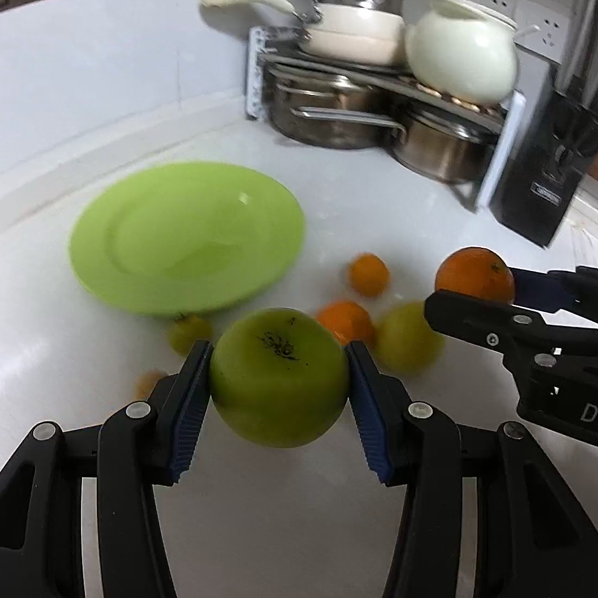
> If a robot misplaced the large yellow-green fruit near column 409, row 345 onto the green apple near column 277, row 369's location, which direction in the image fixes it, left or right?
Right
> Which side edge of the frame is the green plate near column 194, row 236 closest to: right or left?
Left
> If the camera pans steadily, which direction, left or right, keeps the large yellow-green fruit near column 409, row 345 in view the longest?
Right
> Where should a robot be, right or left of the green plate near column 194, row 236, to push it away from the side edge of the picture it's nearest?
Left
